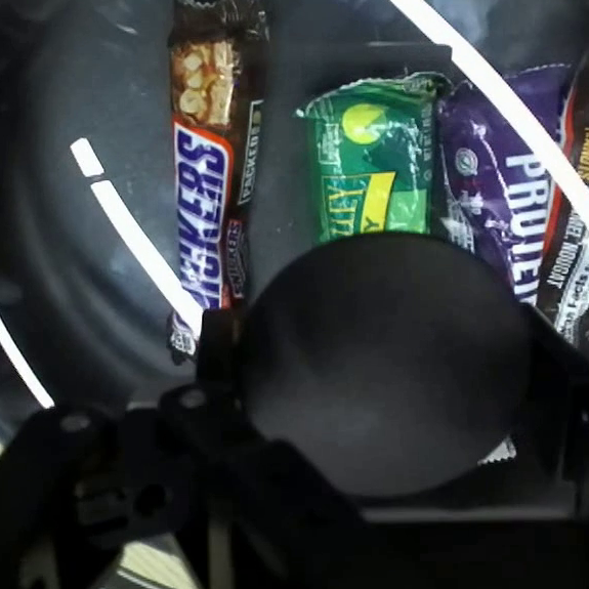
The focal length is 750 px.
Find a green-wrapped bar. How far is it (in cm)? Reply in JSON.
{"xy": [372, 157], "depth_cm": 24.7}
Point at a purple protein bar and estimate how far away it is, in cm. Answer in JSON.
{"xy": [496, 198], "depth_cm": 24.5}
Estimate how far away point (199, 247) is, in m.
0.259
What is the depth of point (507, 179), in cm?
24.3
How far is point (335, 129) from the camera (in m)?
0.248
